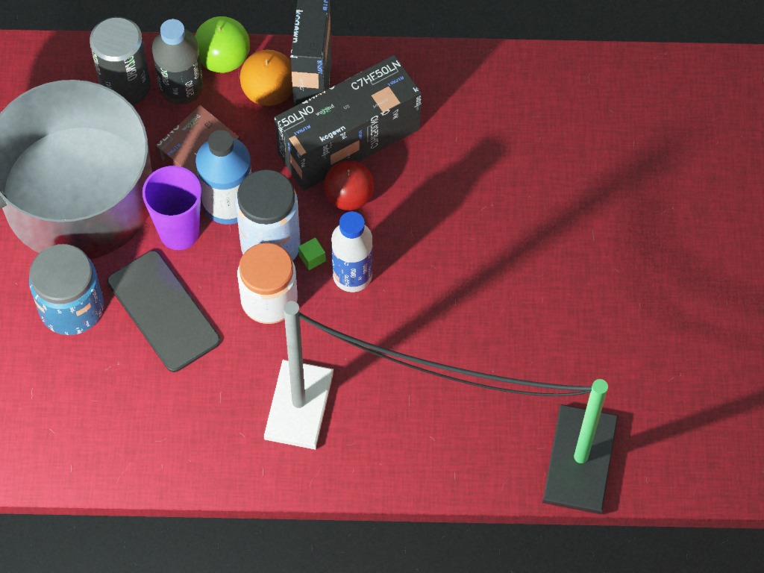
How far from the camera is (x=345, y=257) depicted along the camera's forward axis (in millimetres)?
2502

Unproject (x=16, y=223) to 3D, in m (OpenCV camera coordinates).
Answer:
(-0.453, -0.078, 2.560)

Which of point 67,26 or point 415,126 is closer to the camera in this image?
point 415,126

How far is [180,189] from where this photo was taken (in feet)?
8.453

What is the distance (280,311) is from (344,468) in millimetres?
211

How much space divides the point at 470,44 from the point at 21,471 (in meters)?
0.819

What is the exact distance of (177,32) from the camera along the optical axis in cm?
258.9

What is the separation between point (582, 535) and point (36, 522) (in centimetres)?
89.3

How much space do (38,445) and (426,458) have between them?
0.471 meters

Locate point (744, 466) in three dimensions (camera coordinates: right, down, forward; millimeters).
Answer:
(438, 218, 2495)

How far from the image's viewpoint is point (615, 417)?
98.61 inches

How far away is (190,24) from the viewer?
3782 mm

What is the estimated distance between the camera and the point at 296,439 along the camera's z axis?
249.0 centimetres

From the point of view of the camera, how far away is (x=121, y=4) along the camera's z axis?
3799mm

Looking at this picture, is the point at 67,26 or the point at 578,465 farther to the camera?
the point at 67,26

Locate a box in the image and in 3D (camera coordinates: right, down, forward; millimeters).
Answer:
(311, 49), at (-87, -292, 2537)

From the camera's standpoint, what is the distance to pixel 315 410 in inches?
98.65

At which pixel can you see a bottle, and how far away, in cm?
(177, 63), 261.5 cm
